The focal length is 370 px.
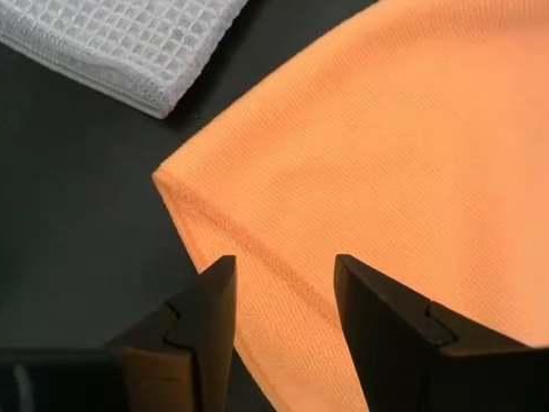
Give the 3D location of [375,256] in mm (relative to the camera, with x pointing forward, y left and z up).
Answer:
(175, -47, -24)

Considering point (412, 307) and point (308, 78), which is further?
point (308, 78)

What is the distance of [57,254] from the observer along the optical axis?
17.1cm

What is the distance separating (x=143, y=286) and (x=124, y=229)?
0.095ft

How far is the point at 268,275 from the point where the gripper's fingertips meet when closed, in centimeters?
5.2

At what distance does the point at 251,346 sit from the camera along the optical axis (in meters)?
0.157

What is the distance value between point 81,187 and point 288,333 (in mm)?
119

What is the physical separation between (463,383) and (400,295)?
2.7 cm

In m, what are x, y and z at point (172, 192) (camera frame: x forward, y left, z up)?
(0.142, 0.040, 0.005)

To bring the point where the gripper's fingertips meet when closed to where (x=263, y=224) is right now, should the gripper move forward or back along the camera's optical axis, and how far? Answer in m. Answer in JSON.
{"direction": "forward", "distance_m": 0.048}

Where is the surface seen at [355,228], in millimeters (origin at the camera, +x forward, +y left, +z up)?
(175, -37, -10)

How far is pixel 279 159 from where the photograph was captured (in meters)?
0.162

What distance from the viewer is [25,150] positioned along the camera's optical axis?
17.3cm

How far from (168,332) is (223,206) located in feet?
0.298

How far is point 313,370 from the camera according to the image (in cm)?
16.4

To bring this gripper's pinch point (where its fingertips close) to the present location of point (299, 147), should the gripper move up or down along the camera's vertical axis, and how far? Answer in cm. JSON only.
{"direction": "up", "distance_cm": 4.6}

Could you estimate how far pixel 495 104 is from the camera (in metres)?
0.191

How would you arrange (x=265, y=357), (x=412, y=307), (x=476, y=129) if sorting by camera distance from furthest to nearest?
(x=476, y=129) → (x=265, y=357) → (x=412, y=307)

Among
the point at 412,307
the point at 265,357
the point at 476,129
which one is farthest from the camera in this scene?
the point at 476,129

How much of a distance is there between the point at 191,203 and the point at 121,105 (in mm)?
71

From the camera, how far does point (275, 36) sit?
0.184m

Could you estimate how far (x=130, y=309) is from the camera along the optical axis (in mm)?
173

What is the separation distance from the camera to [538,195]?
0.608ft

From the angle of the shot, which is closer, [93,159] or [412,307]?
[412,307]

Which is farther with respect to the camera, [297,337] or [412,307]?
[297,337]

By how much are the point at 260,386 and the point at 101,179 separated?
0.121m

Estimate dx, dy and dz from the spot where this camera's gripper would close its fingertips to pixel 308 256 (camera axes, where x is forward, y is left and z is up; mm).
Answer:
(57, -11, -3)
